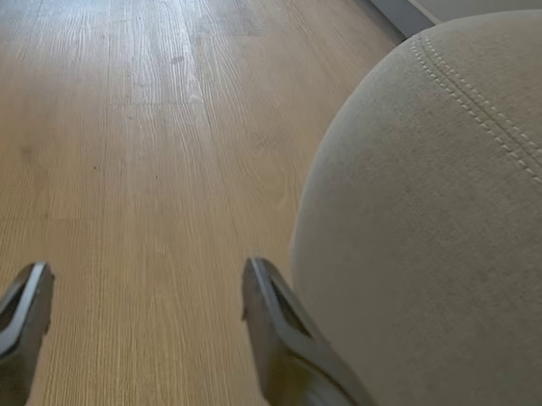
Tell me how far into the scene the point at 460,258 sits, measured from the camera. Approximately 9.8 inches.
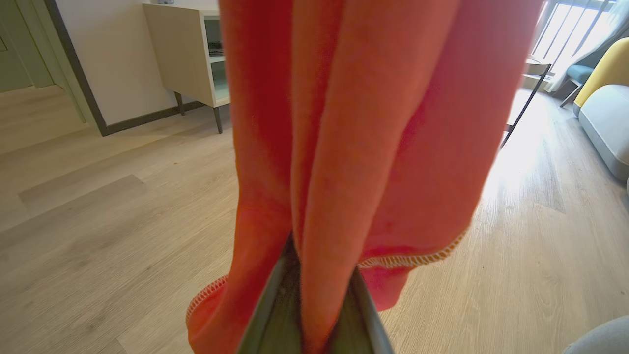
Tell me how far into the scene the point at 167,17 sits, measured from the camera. Approximately 39.8 inches.
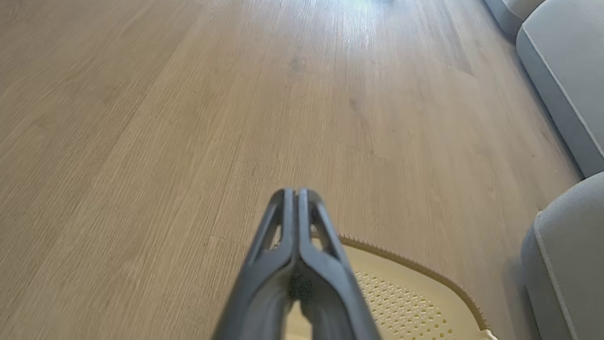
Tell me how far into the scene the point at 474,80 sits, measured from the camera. Approximately 51.8 inches.
